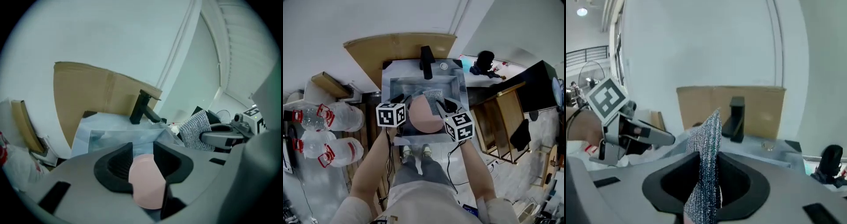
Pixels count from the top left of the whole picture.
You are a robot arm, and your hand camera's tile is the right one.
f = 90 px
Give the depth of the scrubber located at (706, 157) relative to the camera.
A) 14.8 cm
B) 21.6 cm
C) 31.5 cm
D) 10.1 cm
D

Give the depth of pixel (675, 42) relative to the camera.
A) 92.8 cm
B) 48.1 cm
B

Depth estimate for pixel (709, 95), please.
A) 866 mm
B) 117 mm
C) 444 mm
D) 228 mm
C

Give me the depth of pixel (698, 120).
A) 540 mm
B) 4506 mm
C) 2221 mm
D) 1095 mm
A

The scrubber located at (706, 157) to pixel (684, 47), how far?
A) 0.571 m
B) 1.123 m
A

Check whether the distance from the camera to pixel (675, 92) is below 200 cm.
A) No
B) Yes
B

